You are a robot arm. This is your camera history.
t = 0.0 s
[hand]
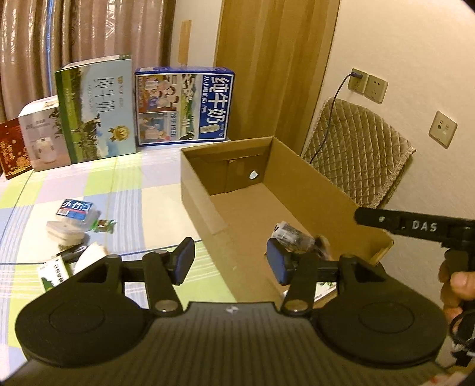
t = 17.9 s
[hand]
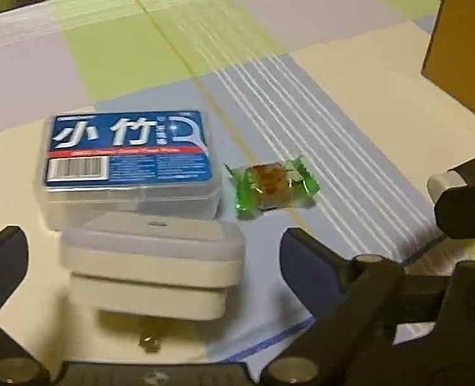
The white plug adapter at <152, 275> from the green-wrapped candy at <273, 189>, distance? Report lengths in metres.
roughly 0.095 meters
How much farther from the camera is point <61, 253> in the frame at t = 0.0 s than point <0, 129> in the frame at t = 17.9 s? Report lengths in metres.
0.045 meters
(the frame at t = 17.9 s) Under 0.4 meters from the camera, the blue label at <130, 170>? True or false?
true
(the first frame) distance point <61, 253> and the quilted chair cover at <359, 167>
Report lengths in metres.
roughly 0.874 meters
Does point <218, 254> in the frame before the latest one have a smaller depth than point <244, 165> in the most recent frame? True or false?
false
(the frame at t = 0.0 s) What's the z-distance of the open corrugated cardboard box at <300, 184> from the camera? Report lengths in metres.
roughly 0.435 meters
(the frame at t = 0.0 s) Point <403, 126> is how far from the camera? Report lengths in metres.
roughly 0.558 meters
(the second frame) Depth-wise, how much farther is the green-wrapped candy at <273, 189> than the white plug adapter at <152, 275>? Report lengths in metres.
roughly 0.080 meters
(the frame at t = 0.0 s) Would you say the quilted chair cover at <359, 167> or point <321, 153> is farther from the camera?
point <321, 153>
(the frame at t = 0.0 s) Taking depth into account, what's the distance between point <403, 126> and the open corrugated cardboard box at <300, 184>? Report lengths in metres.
roughly 0.493 meters
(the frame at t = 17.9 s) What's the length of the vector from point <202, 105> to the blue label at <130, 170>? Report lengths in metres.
roughly 0.096 meters
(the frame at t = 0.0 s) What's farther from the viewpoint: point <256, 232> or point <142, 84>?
point <142, 84>
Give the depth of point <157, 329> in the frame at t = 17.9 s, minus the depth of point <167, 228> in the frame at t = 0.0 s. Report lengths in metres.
-0.214 meters
